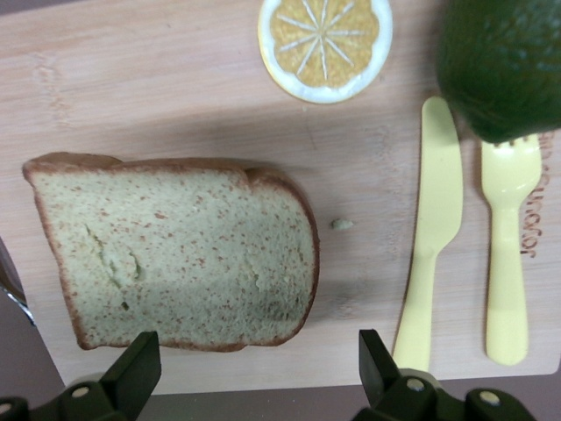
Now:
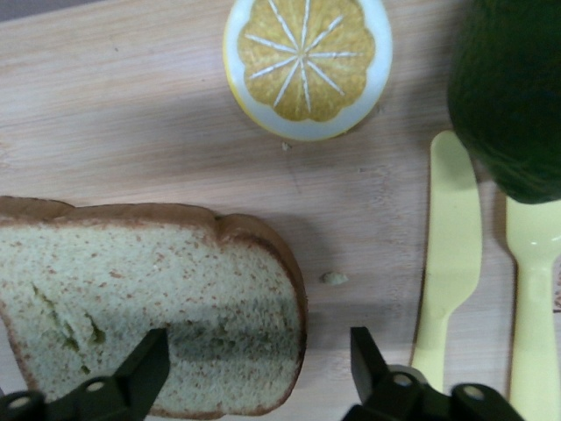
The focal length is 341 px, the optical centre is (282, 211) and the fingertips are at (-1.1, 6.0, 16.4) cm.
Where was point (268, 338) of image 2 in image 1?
[286, 272]
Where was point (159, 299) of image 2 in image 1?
[196, 237]
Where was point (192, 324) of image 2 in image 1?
[222, 259]
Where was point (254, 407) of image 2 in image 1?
[272, 338]
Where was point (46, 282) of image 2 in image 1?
[98, 224]
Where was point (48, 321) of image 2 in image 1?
[97, 260]
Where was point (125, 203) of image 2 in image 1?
[167, 158]
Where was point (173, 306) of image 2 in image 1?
[207, 244]
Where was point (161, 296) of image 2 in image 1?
[198, 235]
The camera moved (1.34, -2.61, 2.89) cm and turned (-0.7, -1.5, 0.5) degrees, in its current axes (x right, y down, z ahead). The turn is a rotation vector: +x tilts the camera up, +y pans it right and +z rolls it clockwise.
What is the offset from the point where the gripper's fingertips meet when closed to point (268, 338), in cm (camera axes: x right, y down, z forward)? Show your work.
Same point in image 1: (286, 272)
Lens distortion: small
With the camera's turn undone = (286, 272) rotated by (0.7, 1.5, -0.5) degrees = (295, 268)
Shift in y = 268 - 338 = -70 px
Pixels from centre = 268 - 211 = 57 px
Depth = (focal length * move down - pixels from centre * move ahead) / shift = (341 * (-2.61) - 57 * 2.89) / (-70) = (-890.01 - 164.73) / (-70) = -1054.74 / (-70) = 15.1 cm
Right of the camera = (x - centre x) * depth / focal length = (268 - 282) * 15.1 / 341 = -0.6 cm
Down from the camera = (y - centre y) * depth / focal length = (338 - 211) * 15.1 / 341 = 5.6 cm
Offset = (right, down, depth) - fingertips = (-0.6, 5.6, 15.1) - (-1.1, 6.0, 16.4) = (0.5, -0.4, -1.3) cm
Would closing now pinch that exact spot? yes
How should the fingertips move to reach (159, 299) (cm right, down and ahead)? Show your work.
Same point in image 1: (196, 237)
Lens distortion: small
With the camera's turn undone = (196, 237) rotated by (0.7, 1.5, -0.5) degrees = (206, 233)
Shift in y = 233 - 299 = -66 px
Pixels from centre = 233 - 211 = 22 px
Depth = (focal length * move down - pixels from centre * move ahead) / shift = (341 * (-2.61) - 22 * 2.89) / (-66) = (-890.01 - 63.58) / (-66) = -953.59 / (-66) = 14.4 cm
Right of the camera = (x - centre x) * depth / focal length = (159 - 282) * 14.4 / 341 = -5.2 cm
Down from the camera = (y - centre y) * depth / focal length = (299 - 211) * 14.4 / 341 = 3.7 cm
Offset = (right, down, depth) - fingertips = (-5.2, 3.7, 14.4) - (-1.1, 6.0, 16.4) = (-4.1, -2.3, -2.0) cm
Would closing now pinch that exact spot? no
